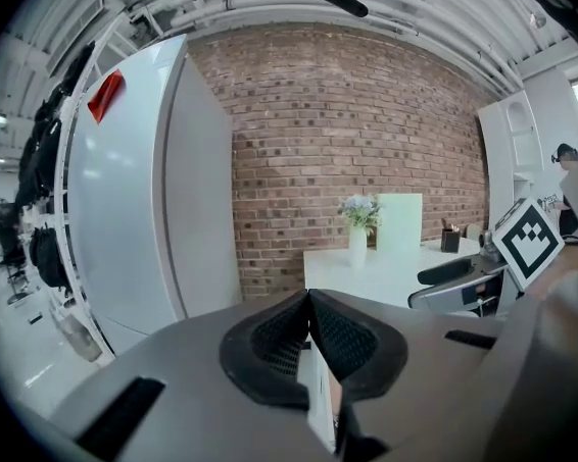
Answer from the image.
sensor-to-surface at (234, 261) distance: 792 mm
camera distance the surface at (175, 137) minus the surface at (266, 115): -436 mm
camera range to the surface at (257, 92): 712 mm
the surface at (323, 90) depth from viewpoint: 696 mm
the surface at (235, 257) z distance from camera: 808 mm
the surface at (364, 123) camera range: 728 mm
